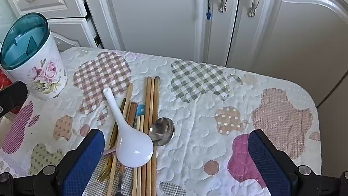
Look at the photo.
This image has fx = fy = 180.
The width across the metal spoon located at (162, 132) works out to 3.8 cm.
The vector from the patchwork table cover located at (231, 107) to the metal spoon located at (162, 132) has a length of 12.2 cm.
